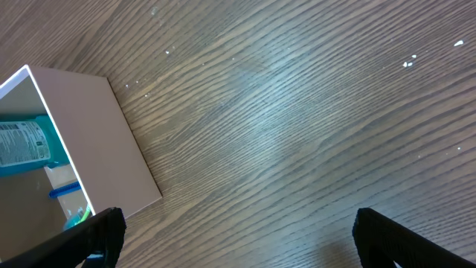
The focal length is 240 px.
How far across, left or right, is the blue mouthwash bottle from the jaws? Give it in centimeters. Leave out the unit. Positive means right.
-26.0
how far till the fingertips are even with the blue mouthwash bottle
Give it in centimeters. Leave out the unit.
19.3
